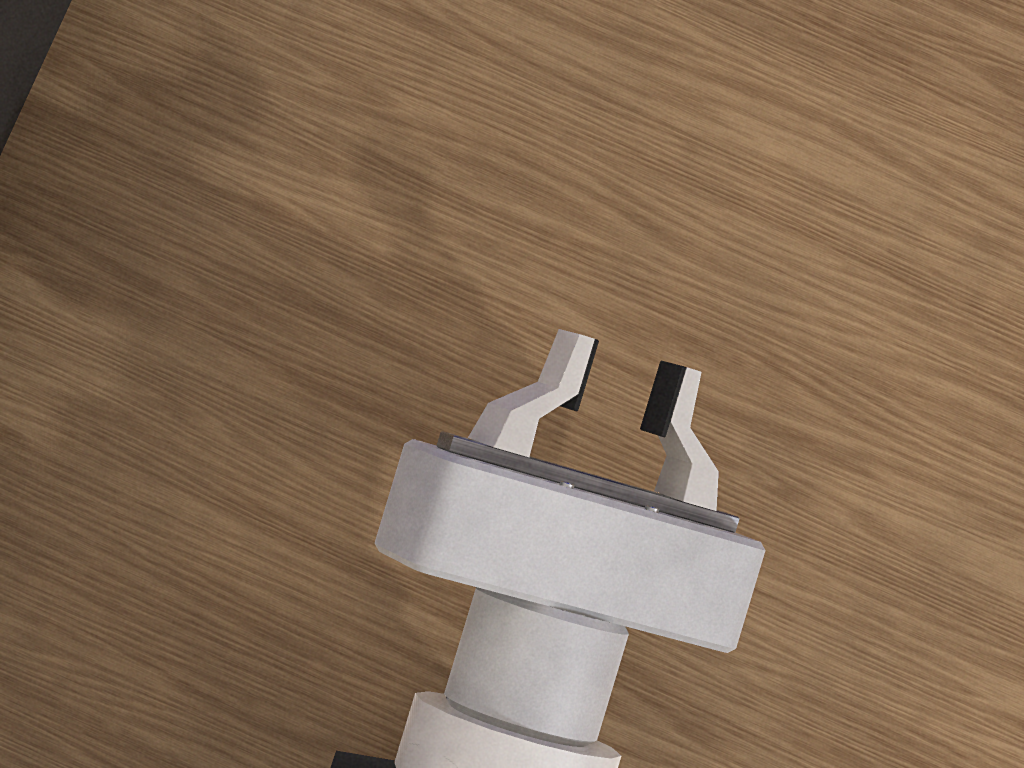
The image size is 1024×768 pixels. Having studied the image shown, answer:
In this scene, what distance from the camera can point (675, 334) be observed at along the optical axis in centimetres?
108.9

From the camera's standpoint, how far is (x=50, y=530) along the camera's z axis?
108.3 cm

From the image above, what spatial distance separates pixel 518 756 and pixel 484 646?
41 mm

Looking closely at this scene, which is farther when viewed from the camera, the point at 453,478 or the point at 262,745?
the point at 262,745

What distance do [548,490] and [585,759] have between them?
0.093m

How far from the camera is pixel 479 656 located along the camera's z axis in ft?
3.197

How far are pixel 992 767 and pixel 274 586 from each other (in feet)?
0.928

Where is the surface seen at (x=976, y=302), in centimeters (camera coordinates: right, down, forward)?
(17.9, -3.1, 109.0)

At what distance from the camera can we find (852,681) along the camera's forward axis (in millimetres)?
1079

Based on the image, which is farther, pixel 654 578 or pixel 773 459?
pixel 773 459

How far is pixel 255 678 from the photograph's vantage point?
3.540ft

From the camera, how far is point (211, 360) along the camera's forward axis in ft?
3.568

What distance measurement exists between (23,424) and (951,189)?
370mm

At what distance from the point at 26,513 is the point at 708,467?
0.270 meters

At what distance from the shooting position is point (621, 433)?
1086mm

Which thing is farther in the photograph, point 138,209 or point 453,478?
point 138,209

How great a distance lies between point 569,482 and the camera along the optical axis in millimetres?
984

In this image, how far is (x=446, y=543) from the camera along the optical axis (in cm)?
94.9

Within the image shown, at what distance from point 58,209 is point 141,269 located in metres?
0.040

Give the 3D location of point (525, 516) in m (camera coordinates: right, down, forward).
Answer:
(0.005, 0.045, 0.959)

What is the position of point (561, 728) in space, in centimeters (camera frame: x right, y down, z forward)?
(1.7, 11.8, 97.0)
